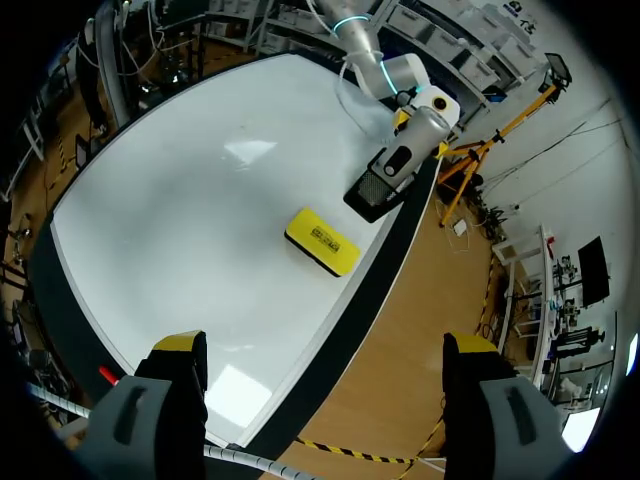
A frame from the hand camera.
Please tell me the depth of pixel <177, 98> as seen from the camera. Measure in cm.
31.8 cm from the camera.
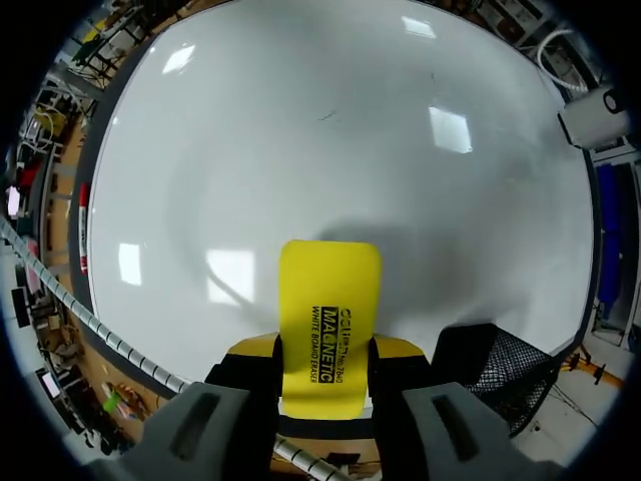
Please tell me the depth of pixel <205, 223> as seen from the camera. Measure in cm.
15.3 cm from the camera.
